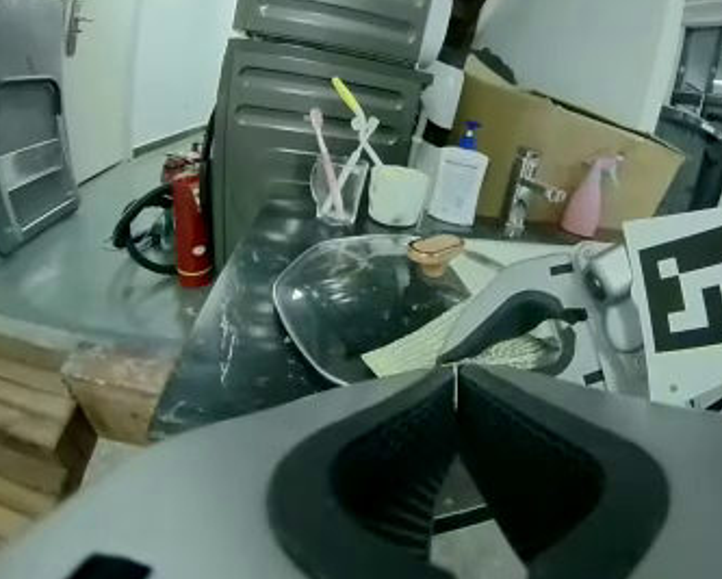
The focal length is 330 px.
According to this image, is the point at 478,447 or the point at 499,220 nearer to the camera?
the point at 478,447

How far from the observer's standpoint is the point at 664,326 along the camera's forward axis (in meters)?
0.11

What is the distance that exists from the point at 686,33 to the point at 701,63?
2.388 feet

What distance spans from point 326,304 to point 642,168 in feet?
2.86

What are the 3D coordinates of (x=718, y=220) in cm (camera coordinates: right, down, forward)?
(15.6, -2.1, 8.9)

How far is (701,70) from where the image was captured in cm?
267.9

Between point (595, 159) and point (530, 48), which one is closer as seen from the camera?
point (595, 159)

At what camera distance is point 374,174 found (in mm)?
530

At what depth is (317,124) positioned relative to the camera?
0.50 meters

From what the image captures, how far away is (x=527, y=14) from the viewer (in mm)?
1303

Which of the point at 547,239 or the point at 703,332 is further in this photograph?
the point at 547,239

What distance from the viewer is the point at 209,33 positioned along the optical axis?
288.5cm

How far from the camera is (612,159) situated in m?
0.57

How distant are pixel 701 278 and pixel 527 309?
0.11 metres

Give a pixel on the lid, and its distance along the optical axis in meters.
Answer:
(369, 302), 0.348 meters

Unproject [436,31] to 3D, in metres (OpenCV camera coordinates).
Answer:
(0.171, -0.679, 0.678)

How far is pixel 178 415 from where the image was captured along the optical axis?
21.7 cm

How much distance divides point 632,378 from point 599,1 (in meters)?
1.67
